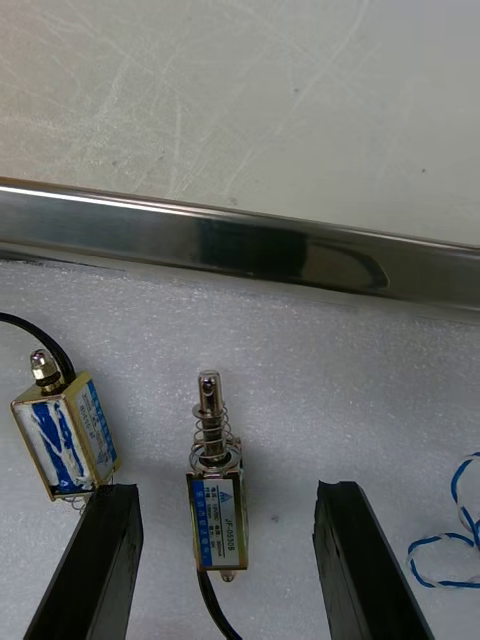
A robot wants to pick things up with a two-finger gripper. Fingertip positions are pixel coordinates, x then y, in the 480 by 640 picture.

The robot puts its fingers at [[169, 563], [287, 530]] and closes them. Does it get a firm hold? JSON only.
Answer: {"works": true}

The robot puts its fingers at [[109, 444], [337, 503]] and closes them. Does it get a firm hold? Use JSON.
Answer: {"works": false, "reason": "blocked"}

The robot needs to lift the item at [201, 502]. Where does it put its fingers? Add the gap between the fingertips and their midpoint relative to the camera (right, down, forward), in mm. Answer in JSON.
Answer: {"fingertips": [[154, 468], [281, 468]], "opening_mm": 36, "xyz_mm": [-4, 44, 110]}

